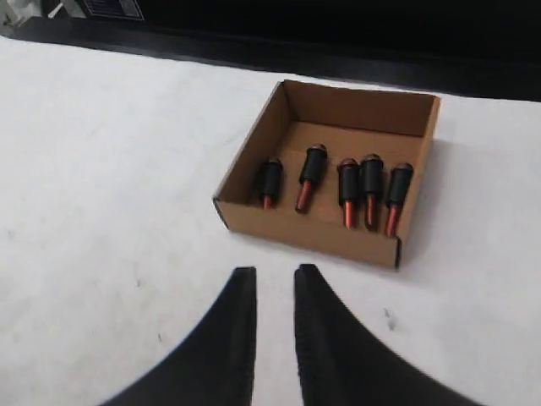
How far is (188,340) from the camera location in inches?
3.40

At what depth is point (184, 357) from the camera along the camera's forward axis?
80mm

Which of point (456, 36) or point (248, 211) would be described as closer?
point (248, 211)

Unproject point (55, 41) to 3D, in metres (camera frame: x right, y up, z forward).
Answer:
(-0.342, 0.226, 0.657)

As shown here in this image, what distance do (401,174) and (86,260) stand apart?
288mm

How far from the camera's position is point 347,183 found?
36.1 cm

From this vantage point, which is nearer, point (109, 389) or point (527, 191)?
point (109, 389)

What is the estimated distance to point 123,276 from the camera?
1.174ft

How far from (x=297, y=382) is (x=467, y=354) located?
0.370 ft

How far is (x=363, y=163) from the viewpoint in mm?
373

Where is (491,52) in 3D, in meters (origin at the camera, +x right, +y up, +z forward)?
(0.231, 0.141, 0.442)

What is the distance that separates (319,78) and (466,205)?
224mm

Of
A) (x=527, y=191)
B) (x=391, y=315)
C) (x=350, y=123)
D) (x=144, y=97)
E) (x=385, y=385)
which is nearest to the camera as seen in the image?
(x=385, y=385)

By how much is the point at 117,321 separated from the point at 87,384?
0.047 m

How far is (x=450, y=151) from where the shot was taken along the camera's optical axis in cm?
38.2

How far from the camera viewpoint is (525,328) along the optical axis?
0.910ft

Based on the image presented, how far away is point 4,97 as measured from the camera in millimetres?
568

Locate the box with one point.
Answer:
(303,229)
